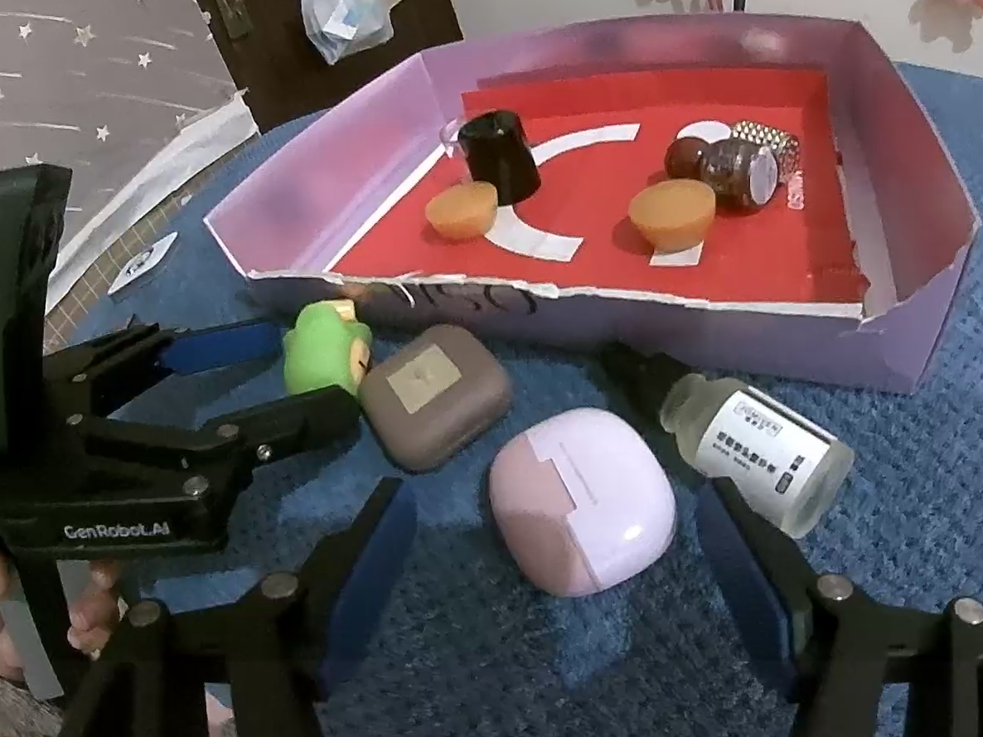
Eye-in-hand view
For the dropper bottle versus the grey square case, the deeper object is the grey square case.
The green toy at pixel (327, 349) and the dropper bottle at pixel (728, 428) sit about 5.4 inches from each other.
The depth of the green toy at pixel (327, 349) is 6.8 inches.
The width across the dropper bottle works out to 1.1 inches.
